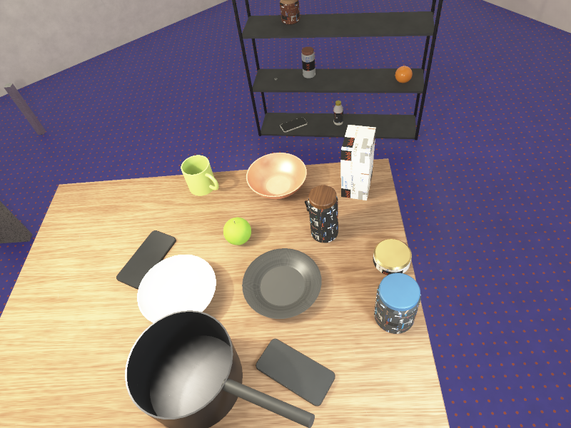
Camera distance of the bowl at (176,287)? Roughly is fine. 1005 mm from the camera.
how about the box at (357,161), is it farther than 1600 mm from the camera nope
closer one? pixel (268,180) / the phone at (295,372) The closer one is the phone at (295,372).
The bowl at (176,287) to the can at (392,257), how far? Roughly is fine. That's roughly 507 mm.
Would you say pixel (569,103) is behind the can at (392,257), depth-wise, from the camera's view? yep
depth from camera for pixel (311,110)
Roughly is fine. I'd estimate 2467 mm.
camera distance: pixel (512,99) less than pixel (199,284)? nope
